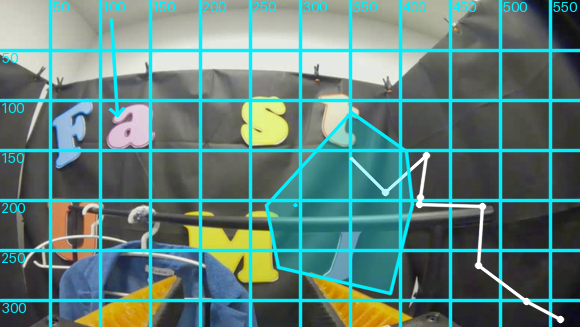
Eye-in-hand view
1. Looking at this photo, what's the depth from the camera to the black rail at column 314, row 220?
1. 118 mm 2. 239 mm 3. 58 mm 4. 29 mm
2.
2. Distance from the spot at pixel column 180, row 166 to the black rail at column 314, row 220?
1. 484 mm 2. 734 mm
2.
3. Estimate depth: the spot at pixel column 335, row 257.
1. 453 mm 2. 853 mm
2.
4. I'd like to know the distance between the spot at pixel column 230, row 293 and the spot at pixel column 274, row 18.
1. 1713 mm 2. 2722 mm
2.
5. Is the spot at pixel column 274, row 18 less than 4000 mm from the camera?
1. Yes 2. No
1.
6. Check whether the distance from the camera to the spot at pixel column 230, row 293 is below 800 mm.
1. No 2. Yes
2.
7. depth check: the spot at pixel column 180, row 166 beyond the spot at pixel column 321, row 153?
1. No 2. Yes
1.
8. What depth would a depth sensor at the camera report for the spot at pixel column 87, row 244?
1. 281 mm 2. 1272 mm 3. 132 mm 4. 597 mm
4.
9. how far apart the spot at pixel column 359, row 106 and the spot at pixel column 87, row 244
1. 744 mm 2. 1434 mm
2.
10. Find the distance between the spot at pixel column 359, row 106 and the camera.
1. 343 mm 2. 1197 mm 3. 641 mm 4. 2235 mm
2.
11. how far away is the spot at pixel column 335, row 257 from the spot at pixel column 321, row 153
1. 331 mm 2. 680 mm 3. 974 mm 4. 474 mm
4.
